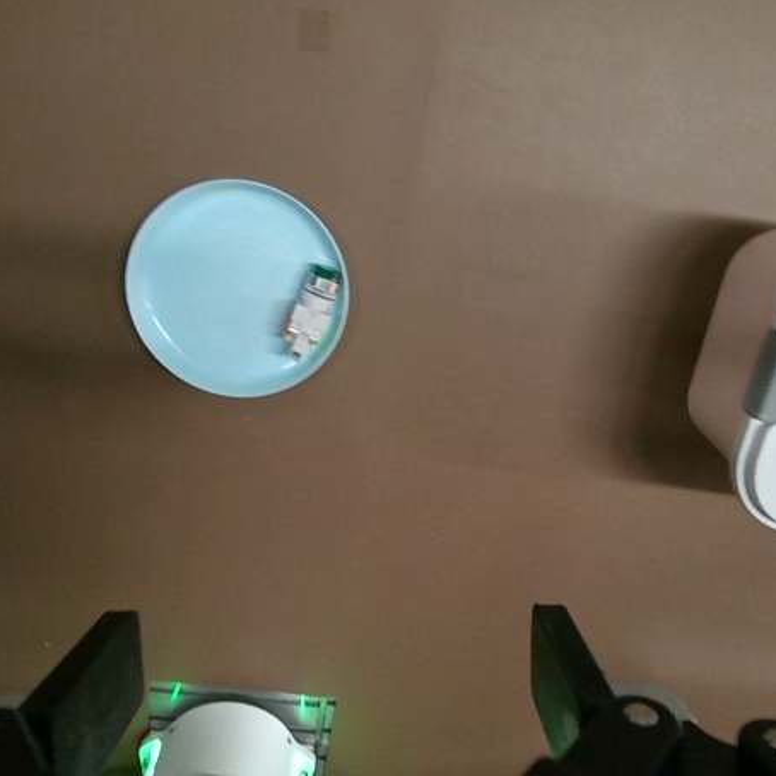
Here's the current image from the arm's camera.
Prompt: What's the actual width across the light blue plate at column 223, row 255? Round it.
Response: Roughly 0.19 m.

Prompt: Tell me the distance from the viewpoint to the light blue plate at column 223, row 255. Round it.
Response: Somewhere near 0.56 m.

